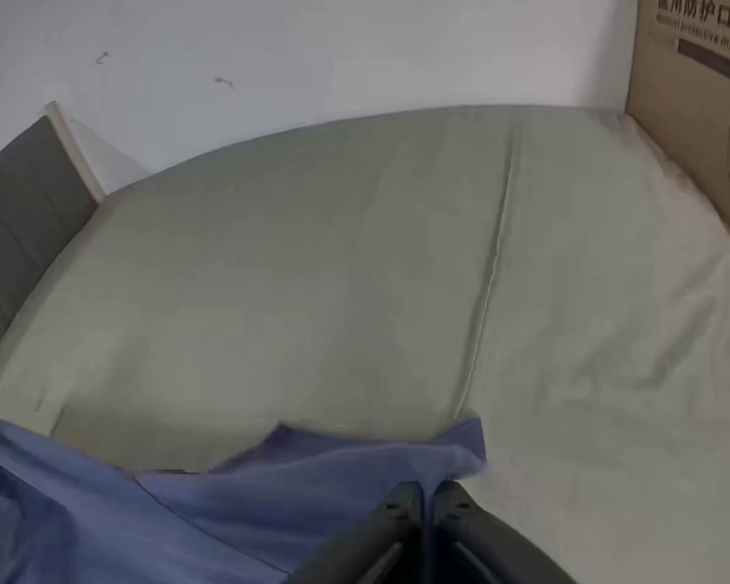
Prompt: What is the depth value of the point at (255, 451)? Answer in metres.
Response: 0.272

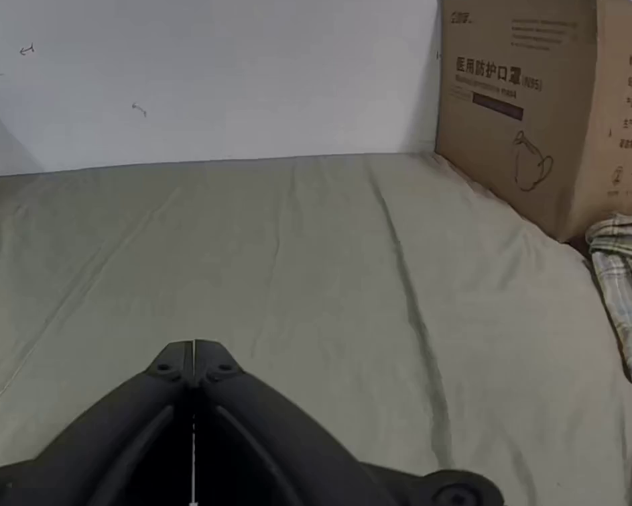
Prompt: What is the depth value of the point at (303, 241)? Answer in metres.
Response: 0.680

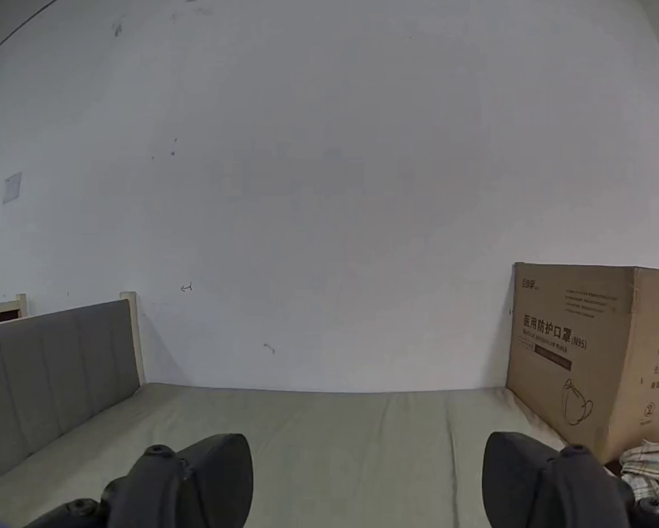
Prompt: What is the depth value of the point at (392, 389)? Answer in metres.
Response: 1.089

